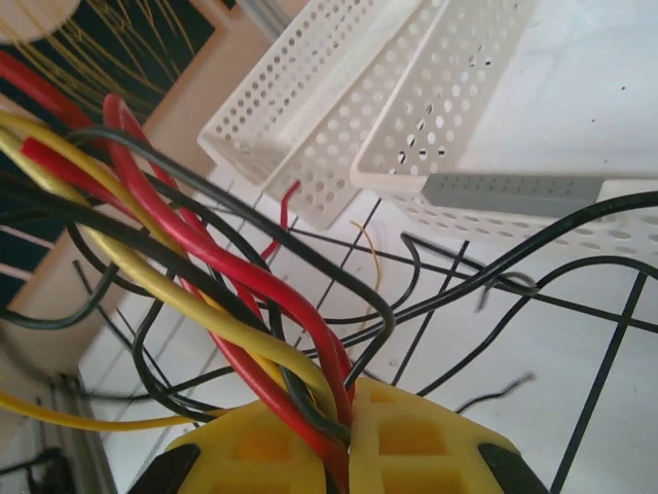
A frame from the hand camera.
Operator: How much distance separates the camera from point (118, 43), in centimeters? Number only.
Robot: 62.9
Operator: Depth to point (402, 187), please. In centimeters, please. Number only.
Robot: 21.6
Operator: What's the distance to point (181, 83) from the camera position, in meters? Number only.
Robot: 0.695
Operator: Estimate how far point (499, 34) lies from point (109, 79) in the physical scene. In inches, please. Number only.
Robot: 22.7
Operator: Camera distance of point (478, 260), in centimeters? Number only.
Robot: 26.0
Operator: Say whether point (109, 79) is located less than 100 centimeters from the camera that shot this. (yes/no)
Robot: Yes.
